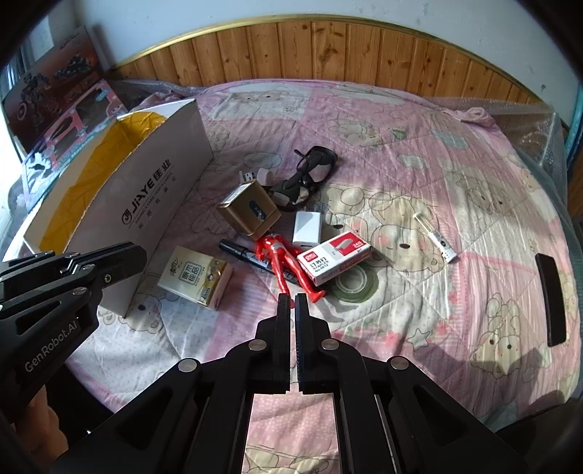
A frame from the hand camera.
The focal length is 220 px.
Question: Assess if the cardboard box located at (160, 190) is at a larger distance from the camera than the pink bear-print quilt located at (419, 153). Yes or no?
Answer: No.

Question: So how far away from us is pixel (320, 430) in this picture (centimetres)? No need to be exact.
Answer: 15

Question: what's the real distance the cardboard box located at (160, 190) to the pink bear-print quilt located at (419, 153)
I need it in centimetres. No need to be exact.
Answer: 44

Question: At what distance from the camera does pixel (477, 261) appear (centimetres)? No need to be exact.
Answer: 23

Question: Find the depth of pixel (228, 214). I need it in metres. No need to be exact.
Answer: 0.24

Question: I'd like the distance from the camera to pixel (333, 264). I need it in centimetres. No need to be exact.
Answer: 22

